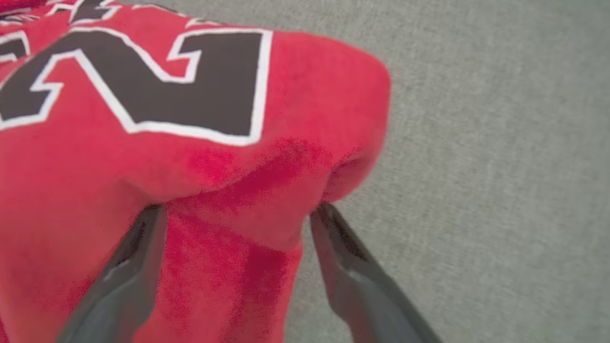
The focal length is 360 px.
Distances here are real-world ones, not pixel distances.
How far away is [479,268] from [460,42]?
0.105m

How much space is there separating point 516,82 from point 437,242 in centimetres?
8.9

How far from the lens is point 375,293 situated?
0.252 ft

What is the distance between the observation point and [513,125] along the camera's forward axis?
0.181 m

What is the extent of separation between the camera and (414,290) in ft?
0.503

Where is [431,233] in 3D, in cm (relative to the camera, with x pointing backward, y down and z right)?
(-16.0, 2.5, 5.1)

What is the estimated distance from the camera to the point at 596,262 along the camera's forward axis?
0.571 ft

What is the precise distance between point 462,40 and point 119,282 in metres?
0.184

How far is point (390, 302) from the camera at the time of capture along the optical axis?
0.245 ft

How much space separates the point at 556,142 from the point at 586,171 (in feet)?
0.059

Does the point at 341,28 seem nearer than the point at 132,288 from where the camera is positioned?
No

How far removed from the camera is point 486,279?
160 mm

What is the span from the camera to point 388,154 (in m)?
0.166

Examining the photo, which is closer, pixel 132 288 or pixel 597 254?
pixel 132 288

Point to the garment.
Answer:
[125, 147]

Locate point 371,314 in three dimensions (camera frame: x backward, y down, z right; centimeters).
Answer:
(-7.5, 2.8, 1.2)

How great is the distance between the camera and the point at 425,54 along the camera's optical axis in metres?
0.182

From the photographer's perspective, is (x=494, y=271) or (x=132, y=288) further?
(x=494, y=271)
